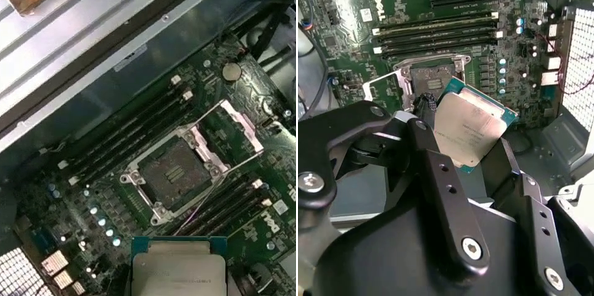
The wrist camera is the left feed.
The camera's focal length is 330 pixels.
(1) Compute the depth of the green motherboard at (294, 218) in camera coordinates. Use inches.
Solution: 13.5 in
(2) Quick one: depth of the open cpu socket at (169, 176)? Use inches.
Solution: 13.9 in
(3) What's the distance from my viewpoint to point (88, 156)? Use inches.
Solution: 14.2 in
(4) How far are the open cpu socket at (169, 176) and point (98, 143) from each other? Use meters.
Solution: 0.084 m
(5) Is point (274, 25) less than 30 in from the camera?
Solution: yes
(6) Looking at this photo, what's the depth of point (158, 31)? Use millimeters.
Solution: 209 mm
